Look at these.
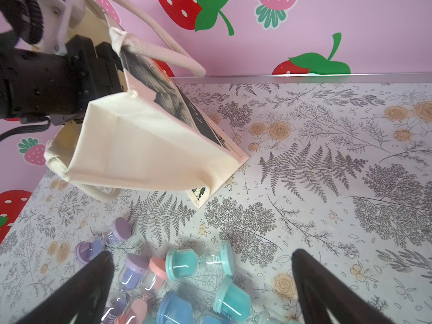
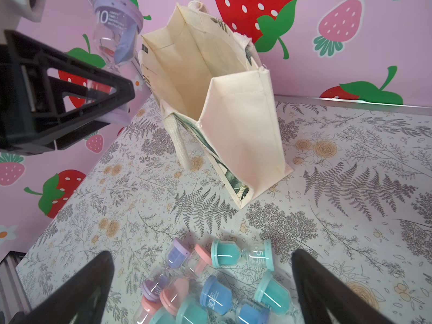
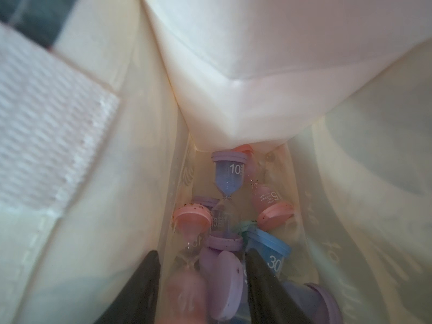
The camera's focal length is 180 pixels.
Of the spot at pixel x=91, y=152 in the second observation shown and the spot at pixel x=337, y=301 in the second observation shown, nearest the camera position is the spot at pixel x=337, y=301 in the second observation shown.
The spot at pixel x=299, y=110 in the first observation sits 0.37 metres from the camera.
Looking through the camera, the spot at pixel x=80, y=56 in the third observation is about 0.05 metres away.
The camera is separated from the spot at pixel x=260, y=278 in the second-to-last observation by 0.32 metres.
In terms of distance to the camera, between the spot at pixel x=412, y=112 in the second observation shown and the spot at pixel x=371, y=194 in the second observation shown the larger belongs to the spot at pixel x=412, y=112 in the second observation shown.
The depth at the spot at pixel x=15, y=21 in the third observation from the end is 0.10 metres.
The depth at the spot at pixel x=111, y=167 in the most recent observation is 0.07 metres.
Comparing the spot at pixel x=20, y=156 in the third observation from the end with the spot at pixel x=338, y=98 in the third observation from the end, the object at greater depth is the spot at pixel x=20, y=156 in the third observation from the end.
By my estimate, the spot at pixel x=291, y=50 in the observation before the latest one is 0.43 metres from the camera.
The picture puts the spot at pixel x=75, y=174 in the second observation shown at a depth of 0.62 metres.
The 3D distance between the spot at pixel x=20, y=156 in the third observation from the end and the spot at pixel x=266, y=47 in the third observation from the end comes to 0.75 metres.
